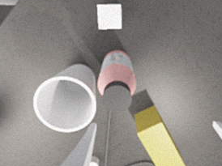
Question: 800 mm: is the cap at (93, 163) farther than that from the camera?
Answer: no

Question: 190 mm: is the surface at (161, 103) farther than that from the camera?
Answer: yes

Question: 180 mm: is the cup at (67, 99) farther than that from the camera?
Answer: yes

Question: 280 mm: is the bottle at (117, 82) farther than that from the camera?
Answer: no

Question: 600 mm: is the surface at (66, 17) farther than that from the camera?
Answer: no

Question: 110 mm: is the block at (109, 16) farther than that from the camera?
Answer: yes

